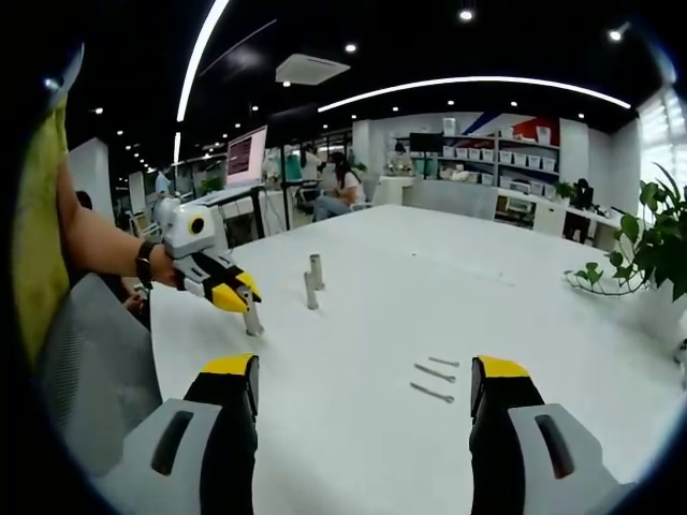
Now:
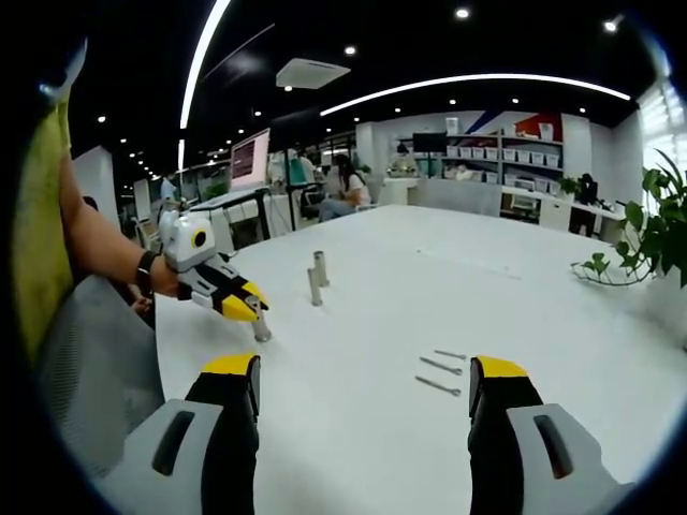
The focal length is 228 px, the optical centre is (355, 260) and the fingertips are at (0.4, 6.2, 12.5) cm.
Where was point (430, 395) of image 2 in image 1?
[424, 401]
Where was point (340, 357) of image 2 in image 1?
[336, 361]
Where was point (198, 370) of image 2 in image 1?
[195, 369]
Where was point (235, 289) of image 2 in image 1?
[228, 278]
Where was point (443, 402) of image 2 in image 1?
[438, 408]
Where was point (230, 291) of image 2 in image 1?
[222, 279]
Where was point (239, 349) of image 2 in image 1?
[232, 344]
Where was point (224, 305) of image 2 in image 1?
[215, 293]
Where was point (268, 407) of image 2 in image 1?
[265, 407]
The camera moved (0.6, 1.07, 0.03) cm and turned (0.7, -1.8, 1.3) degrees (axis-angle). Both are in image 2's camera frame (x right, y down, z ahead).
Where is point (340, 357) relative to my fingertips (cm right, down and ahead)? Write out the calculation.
In image 1: (336, 361)
Lens distortion: small
Without the rotation = (336, 361) rotated by (-0.7, 1.8, -1.3) degrees = (345, 364)
Shift in y = 364 − 357 = 7 px, too small to triangulate
Depth ≈ 25.3 cm
Right of the camera ≈ -1.8 cm
Down from the camera ≈ 11.6 cm
From the fingertips = (right, down, depth) − fingertips = (-1.8, 11.6, 25.3) − (0.4, 6.2, 12.5) = (-2.2, 5.4, 12.8) cm
Is that point where the fingertips would close? no
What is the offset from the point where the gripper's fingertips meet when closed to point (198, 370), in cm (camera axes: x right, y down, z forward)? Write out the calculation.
In image 1: (195, 369)
Lens distortion: too large to triangulate
Depth ≈ 21.8 cm
Right of the camera ≈ -20.6 cm
Down from the camera ≈ 14.4 cm
From the fingertips = (right, down, depth) − fingertips = (-20.6, 14.4, 21.8) − (0.4, 6.2, 12.5) = (-21.0, 8.2, 9.3) cm
Is that point where the fingertips would close? no
